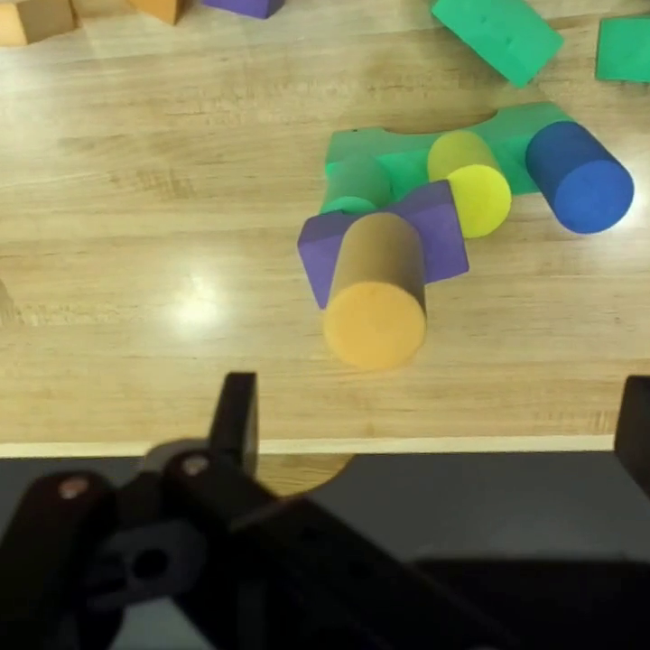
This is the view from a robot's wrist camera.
the short blue cylinder seen at x=584, y=181 - width = 3.7cm.
the short blue cylinder seen at x=584, y=181 distance from lens = 31.9cm.
